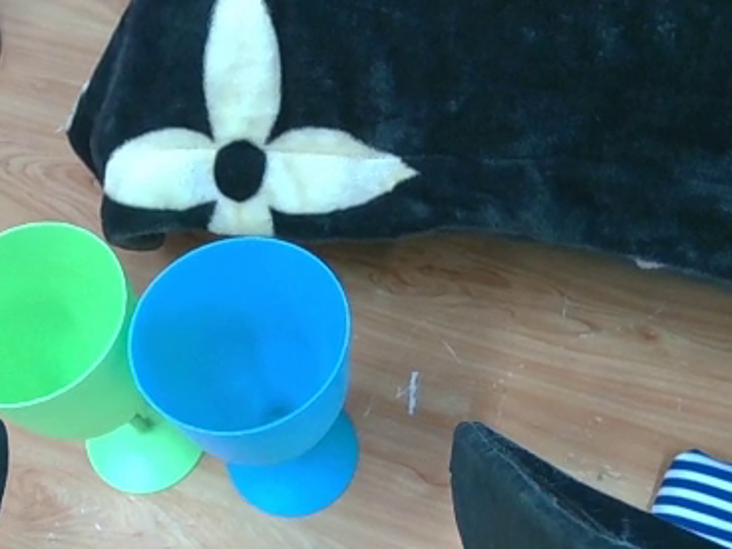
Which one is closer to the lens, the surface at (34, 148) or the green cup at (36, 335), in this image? the green cup at (36, 335)
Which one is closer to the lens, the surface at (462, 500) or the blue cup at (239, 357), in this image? the surface at (462, 500)
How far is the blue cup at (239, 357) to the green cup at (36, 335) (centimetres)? around 9.9 centimetres
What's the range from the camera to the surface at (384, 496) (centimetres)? around 42.0 centimetres
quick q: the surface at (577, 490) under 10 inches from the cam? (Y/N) Y
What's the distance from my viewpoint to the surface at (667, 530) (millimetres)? around 96 millimetres
